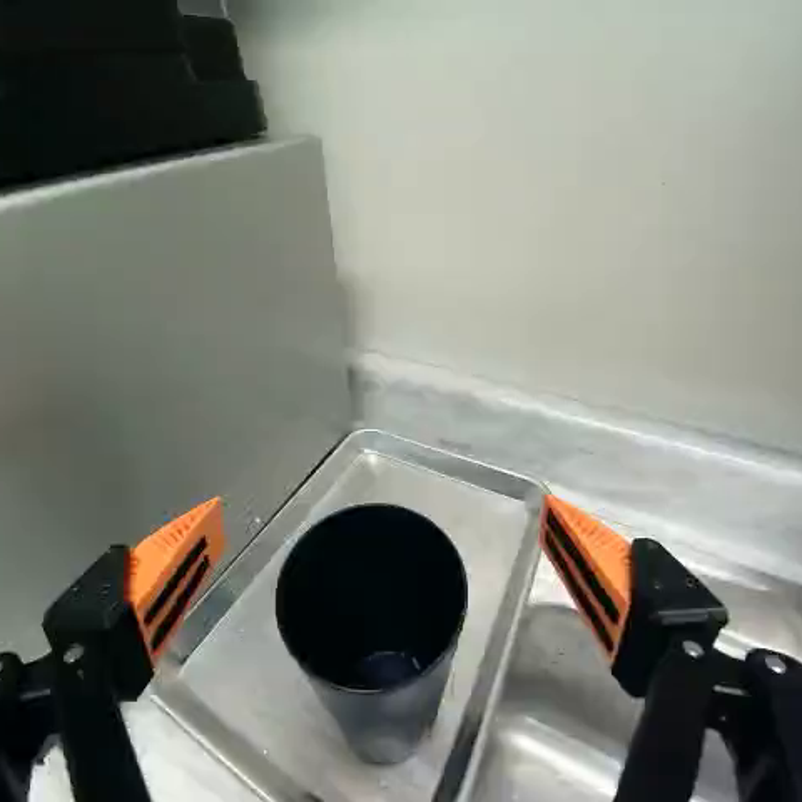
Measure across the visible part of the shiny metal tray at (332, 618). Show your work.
Physical size: about 23.8 cm
Endpoints: (217, 581), (502, 673)
Apparent size = sqrt((502 - 217)^2 + (673 - 581)^2) = 299 px
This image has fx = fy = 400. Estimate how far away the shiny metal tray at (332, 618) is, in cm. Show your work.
Depth = focal length * physical size / apparent size = 400 * 23.8 / 299 = 31.8 cm
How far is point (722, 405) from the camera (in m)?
0.336
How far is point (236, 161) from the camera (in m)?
0.242
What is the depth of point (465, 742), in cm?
26.0
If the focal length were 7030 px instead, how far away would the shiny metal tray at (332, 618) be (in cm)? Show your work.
Depth = focal length * physical size / apparent size = 7030 * 23.8 / 299 = 559.6 cm
